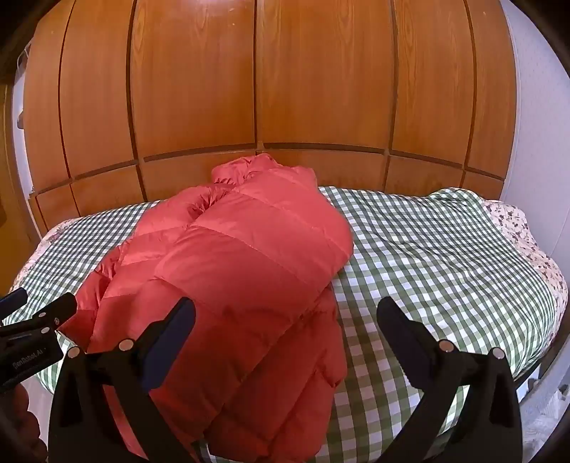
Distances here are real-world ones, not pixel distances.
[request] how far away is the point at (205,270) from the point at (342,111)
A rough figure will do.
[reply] Roughly 546 mm.
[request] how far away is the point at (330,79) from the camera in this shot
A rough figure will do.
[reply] Roughly 450 mm.
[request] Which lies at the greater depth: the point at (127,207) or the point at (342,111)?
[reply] The point at (127,207).
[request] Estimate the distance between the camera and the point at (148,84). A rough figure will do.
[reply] Roughly 422 mm.
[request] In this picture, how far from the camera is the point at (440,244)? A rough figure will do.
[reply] Roughly 407 mm.
